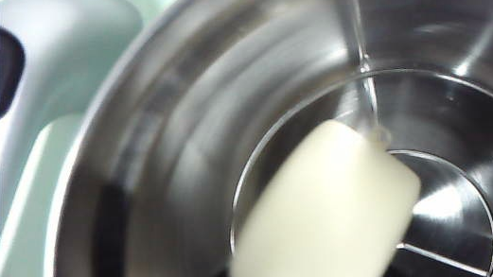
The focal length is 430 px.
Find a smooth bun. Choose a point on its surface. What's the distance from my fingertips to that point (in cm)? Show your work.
Where the fingertips would meet: pixel (311, 272), depth: about 12.3 cm
Smooth bun: pixel (324, 242), depth: about 9.9 cm
Ahead = object depth - fingertip depth = 9.9 - 12.3 = -2.4 cm
Right of the fingertips: about 0.3 cm
Down from the fingertips: about -1.3 cm
Total distance = sqrt(ahead^2 + right^2 + down^2) = sqrt((-2.4)^2 + 0.3^2 + (-1.3)^2) = 2.7 cm
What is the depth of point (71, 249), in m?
0.092
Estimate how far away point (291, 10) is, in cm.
9.4
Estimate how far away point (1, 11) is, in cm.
10.2
